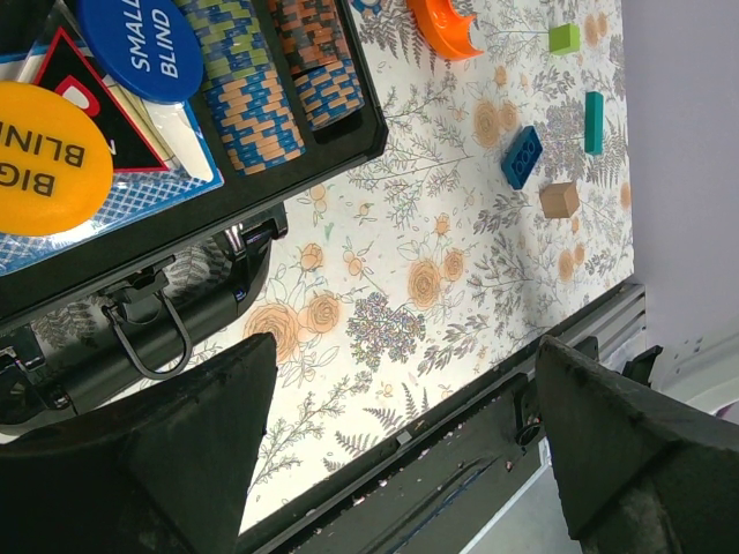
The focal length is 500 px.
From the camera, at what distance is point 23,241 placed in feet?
0.583

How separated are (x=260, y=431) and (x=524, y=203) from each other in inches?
17.61

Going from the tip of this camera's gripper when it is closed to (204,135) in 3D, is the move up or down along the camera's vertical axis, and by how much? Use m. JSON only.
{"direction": "up", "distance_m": 0.083}

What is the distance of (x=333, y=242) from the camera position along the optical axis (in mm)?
348

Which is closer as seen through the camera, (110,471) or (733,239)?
(110,471)

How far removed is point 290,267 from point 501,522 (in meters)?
0.372

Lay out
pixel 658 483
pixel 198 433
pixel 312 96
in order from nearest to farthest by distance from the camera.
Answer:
1. pixel 658 483
2. pixel 198 433
3. pixel 312 96

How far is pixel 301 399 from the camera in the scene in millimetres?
335

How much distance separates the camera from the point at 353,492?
37.7 cm

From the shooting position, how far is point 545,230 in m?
0.552

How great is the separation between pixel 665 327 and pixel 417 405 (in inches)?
23.02

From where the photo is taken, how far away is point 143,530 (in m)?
0.077

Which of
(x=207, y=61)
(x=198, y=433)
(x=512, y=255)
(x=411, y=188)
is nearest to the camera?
(x=198, y=433)

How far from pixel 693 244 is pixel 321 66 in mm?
691

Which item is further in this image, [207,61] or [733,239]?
[733,239]

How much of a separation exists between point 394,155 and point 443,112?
0.246 feet

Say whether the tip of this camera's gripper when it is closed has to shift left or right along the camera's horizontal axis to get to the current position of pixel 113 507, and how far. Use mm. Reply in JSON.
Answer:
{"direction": "left", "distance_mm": 45}

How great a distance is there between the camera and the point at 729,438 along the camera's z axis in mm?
68

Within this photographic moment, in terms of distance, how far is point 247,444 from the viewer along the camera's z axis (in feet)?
0.403

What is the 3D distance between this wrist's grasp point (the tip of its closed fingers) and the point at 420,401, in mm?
283

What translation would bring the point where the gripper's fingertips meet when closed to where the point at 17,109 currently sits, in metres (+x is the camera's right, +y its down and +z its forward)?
(-0.120, -0.073, 0.016)

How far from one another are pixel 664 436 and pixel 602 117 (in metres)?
0.643

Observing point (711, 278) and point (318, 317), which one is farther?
point (711, 278)

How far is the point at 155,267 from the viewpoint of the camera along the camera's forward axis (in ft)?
0.726

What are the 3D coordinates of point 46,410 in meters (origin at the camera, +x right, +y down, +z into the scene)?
(-0.134, 0.056, 0.215)

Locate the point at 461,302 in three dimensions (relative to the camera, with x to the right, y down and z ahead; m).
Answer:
(0.084, 0.024, 0.450)

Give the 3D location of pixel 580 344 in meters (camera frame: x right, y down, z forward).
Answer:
(0.269, 0.086, 0.613)
